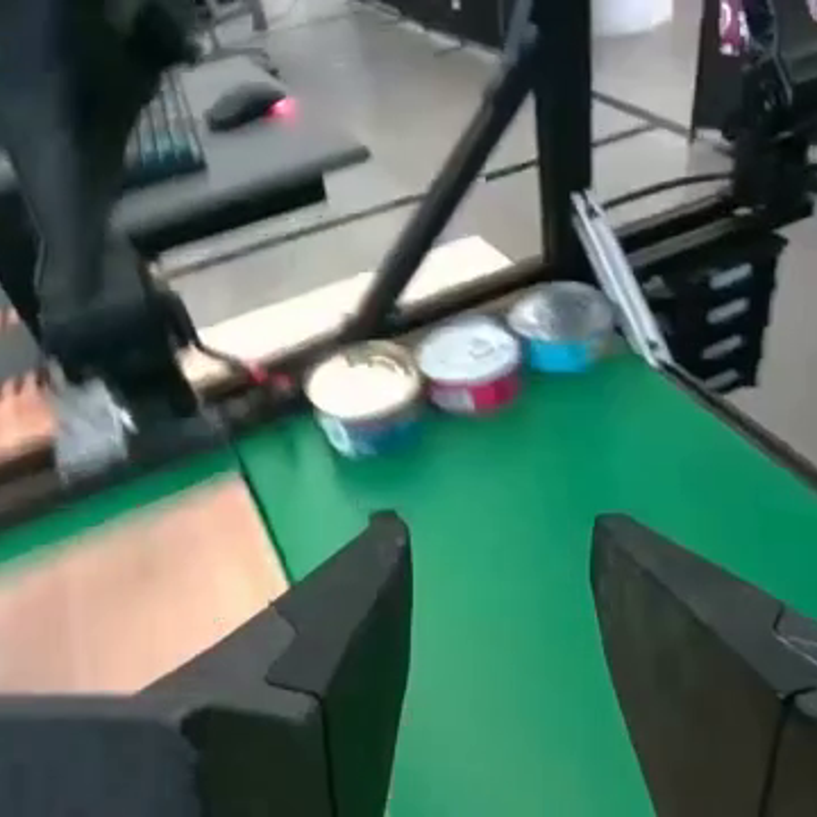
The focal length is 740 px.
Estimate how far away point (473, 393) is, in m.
0.551
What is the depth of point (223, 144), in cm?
93.1
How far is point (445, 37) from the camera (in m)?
4.427
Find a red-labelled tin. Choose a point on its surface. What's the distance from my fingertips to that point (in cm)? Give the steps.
Where the fingertips would meet: pixel (505, 544), depth: about 11.0 cm
Red-labelled tin: pixel (468, 352), depth: about 57.2 cm
Ahead = object depth - fingertip depth = 57.2 - 11.0 = 46.2 cm
Right of the fingertips: about 1.4 cm
Down from the fingertips: about -6.8 cm
Distance = sqrt(ahead^2 + right^2 + down^2) = sqrt(46.2^2 + 1.4^2 + (-6.8)^2) = 46.7 cm
